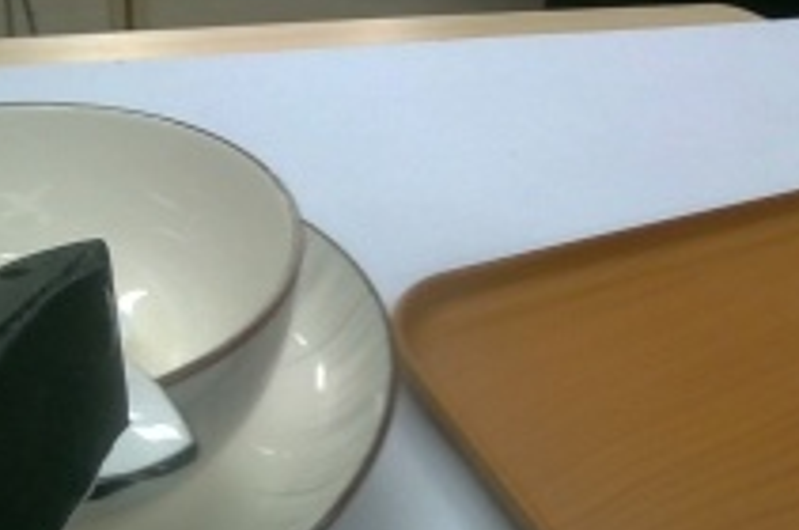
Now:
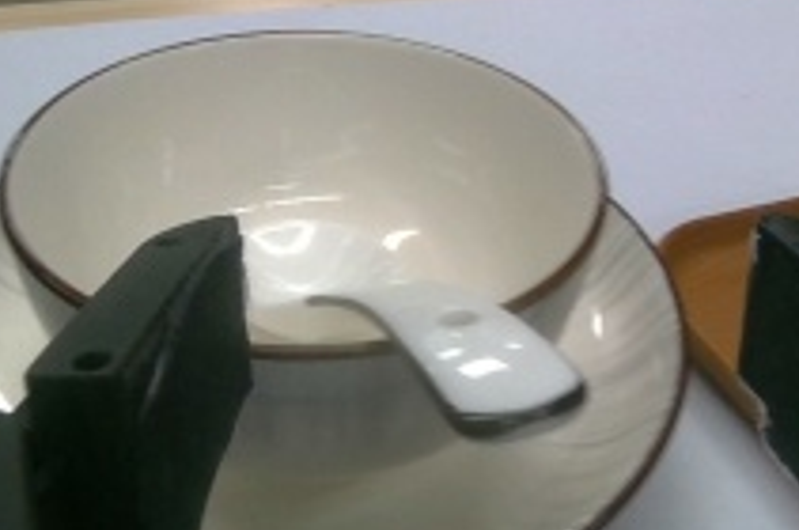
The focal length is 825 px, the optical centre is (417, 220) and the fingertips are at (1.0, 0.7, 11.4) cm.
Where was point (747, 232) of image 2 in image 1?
[490, 283]
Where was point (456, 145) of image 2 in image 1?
[184, 209]
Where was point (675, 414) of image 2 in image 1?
[372, 459]
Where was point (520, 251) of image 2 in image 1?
[226, 310]
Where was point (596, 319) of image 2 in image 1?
[319, 374]
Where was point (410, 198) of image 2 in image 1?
[141, 259]
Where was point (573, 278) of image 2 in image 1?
[260, 337]
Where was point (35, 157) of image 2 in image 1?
out of view
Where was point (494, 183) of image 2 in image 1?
[216, 245]
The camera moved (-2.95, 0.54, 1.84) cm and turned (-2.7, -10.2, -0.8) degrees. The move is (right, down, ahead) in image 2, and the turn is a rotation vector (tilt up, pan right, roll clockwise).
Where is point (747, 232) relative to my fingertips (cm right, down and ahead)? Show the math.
Same point in image 1: (490, 283)
Lens distortion: small
Without the rotation = (490, 283) rotated by (2.7, 10.2, 0.8) degrees = (641, 247)
Disparity in x = 641 - 747 = -106 px
Pixels from centre = 641 - 417 = 224 px
Depth = (focal length * move right - pixels from centre * move ahead) / disparity = (825 * (-2.95) - 224 * 1.84) / (-106) = (-2433.75 - 412.16) / (-106) = -2845.91 / (-106) = 26.8 cm
Right of the camera = (x - centre x) * depth / focal length = (747 - 417) * 26.8 / 825 = 10.7 cm
Down from the camera = (y - centre y) * depth / focal length = (232 - 220) * 26.8 / 825 = 0.4 cm
Offset = (right, down, depth) - fingertips = (10.7, 0.4, 26.8) - (1.0, 0.7, 11.4) = (9.7, -0.3, 15.4) cm
If I closed now, would that point be between the fingertips? no
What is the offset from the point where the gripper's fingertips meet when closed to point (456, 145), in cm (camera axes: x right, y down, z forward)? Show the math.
Same point in image 1: (184, 209)
Lens distortion: small
Without the rotation = (184, 209) rotated by (2.7, 10.2, 0.8) degrees = (337, 169)
Disparity in x = 337 - 456 = -119 px
Pixels from centre = 337 - 417 = -80 px
Depth = (focal length * move right - pixels from centre * move ahead) / disparity = (825 * (-2.95) - (-80) * 1.84) / (-119) = (-2433.75 - (-147.2)) / (-119) = -2286.55 / (-119) = 19.2 cm
Right of the camera = (x - centre x) * depth / focal length = (456 - 417) * 19.2 / 825 = 0.9 cm
Down from the camera = (y - centre y) * depth / focal length = (145 - 220) * 19.2 / 825 = -1.7 cm
Offset = (right, down, depth) - fingertips = (0.9, -1.7, 19.2) - (1.0, 0.7, 11.4) = (-0.1, -2.4, 7.8) cm
If I closed now, would that point be between the fingertips? no
